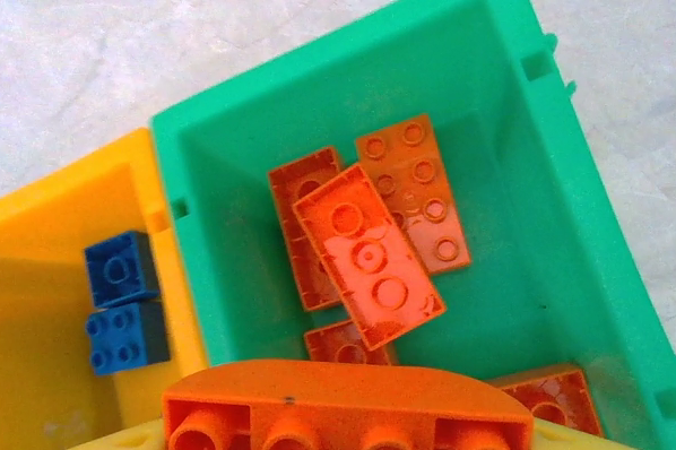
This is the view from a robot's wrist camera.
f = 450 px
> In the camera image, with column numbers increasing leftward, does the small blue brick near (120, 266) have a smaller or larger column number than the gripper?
larger
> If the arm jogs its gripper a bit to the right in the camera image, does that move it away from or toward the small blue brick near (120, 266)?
away from
